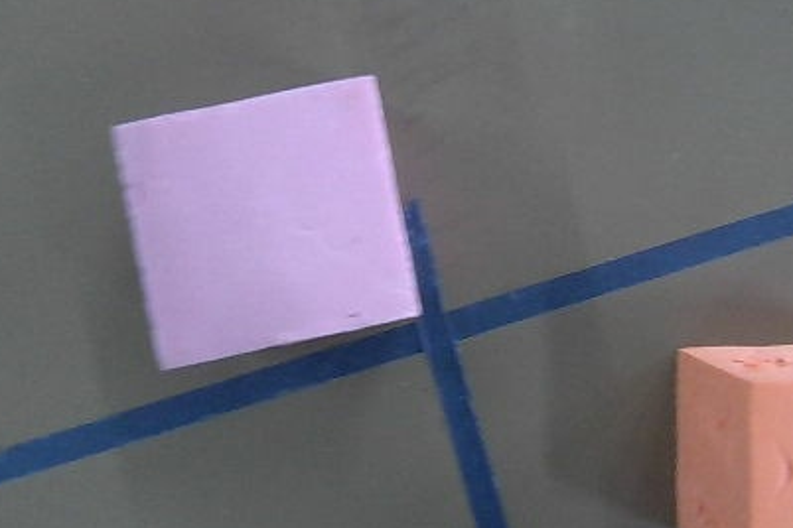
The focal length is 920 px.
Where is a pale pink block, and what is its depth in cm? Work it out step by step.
Position in the image: (263, 201)
Endpoints: (135, 248), (396, 196)
Size in the image = sqrt((396 - 135)^2 + (248 - 196)^2) = 266 px
Real size ≈ 6.3 cm
Distance from the camera = focal length * real size / size in the image = 920 * 6.3 / 266 = 21.8 cm
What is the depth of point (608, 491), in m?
0.29
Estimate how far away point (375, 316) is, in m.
0.22
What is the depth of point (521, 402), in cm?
28.7
